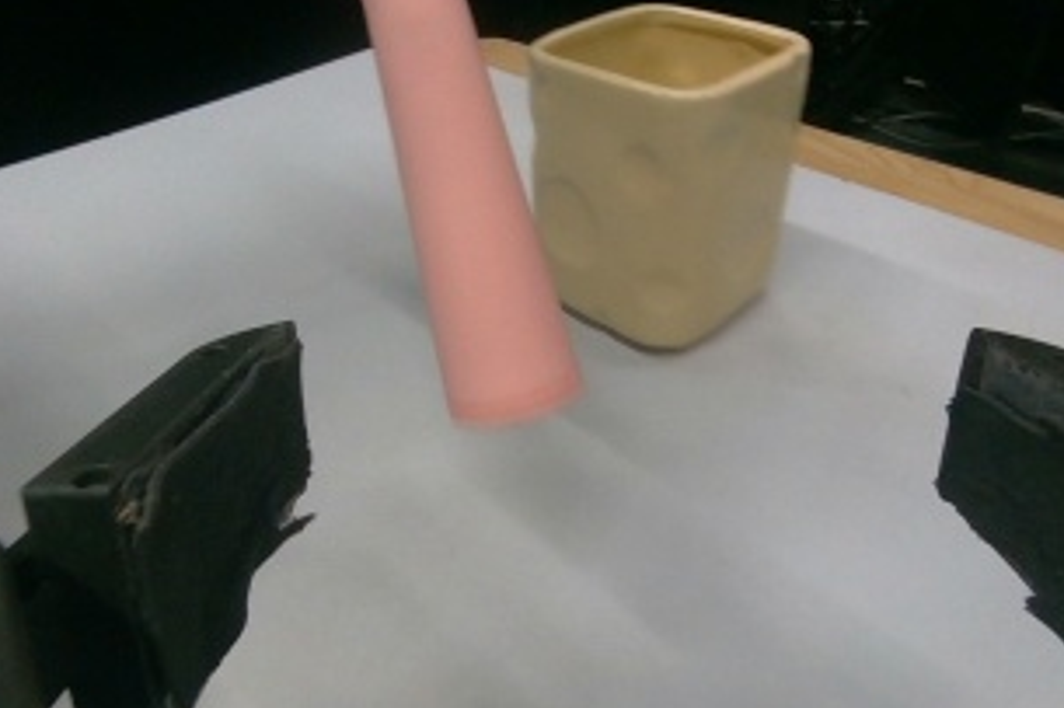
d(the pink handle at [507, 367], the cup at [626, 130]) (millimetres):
130
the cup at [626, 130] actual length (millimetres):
140
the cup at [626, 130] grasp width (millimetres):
97
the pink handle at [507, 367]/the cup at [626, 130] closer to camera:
pink handle
